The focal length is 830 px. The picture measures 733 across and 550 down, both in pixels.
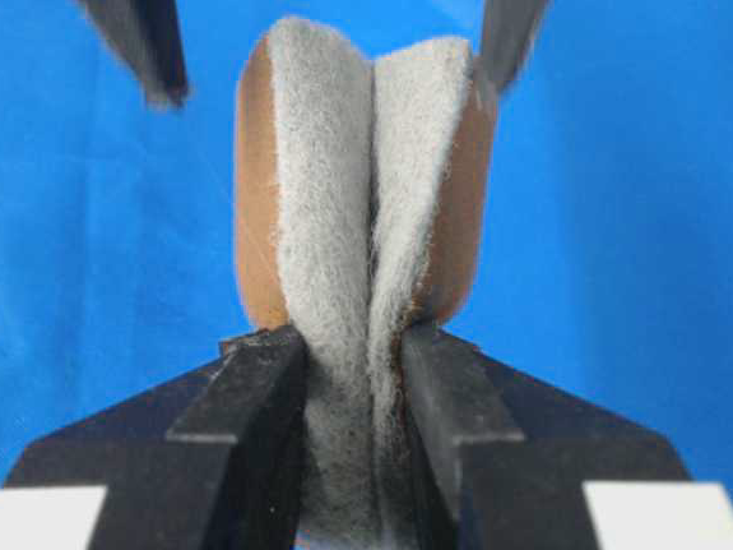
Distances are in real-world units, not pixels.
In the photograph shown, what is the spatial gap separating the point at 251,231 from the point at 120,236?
192 mm

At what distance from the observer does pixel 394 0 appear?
374 mm

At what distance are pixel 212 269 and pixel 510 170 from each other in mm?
130

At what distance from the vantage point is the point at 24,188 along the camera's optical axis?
1.113ft

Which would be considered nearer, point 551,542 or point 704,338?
point 551,542

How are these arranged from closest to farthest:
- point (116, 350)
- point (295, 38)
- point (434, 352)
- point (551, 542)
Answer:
point (551, 542), point (434, 352), point (295, 38), point (116, 350)

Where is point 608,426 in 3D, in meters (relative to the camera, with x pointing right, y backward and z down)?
(0.026, -0.086, 0.016)

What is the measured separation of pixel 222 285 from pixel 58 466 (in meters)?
0.25

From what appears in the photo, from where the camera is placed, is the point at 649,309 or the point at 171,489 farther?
the point at 649,309

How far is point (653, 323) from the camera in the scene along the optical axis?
1.062 feet

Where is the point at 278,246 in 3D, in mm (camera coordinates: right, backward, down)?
(-16, -147, -5)

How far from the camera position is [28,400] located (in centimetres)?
30.5

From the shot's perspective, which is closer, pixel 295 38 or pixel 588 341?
pixel 295 38

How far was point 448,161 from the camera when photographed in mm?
150

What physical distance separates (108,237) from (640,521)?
0.29 m

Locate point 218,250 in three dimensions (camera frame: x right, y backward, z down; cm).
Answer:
(-5.9, -32.8, -1.0)

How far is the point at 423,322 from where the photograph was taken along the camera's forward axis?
0.15 meters

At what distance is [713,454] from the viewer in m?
0.31

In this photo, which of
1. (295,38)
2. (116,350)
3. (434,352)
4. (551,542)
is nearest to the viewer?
(551,542)

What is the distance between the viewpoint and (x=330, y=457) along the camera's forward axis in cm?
14.8

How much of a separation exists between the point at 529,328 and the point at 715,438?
0.08 metres

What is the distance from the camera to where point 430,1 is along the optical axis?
0.37m

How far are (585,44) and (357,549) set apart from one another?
283 millimetres
